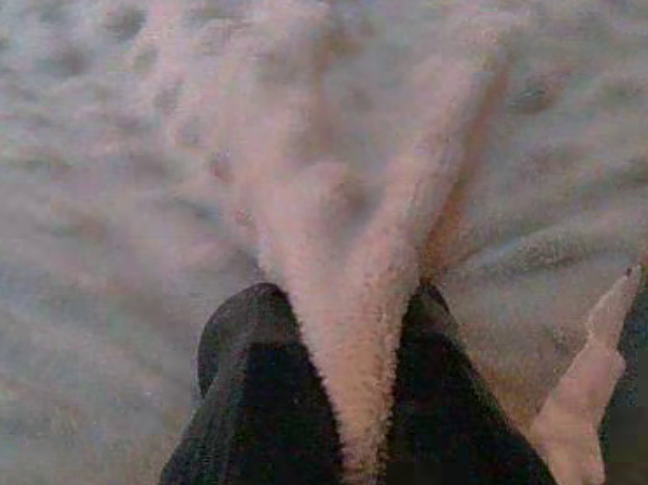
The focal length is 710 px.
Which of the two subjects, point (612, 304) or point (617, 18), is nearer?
point (612, 304)

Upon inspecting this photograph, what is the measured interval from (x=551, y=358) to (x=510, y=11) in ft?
0.242

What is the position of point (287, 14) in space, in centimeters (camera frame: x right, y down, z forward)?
(-0.7, -4.2, 13.1)

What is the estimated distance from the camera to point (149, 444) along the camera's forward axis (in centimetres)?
8.7

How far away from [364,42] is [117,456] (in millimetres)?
85

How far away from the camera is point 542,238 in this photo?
0.365 ft

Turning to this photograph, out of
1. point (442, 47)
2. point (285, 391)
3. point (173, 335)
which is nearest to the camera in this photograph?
point (285, 391)

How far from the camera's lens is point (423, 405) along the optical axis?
0.066m

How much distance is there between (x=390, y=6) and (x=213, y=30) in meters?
0.038

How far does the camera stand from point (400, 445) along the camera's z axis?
63 millimetres

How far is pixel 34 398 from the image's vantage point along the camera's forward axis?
0.085m

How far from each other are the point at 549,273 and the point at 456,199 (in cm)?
1.9

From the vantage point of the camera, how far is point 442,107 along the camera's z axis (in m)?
0.110

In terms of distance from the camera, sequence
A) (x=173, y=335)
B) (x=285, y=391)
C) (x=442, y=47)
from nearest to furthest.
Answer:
(x=285, y=391)
(x=173, y=335)
(x=442, y=47)

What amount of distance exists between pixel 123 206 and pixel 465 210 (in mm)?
54

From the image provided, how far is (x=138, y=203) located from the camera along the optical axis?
0.369ft

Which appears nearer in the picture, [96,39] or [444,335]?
[444,335]

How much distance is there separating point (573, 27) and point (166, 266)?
0.302 feet

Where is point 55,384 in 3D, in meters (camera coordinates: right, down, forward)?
(-0.035, 0.018, 0.088)

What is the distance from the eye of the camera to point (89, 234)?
107mm

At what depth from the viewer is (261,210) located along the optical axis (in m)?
0.094

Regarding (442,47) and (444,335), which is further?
(442,47)

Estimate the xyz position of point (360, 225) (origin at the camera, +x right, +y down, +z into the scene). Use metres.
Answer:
(0.004, -0.002, 0.087)
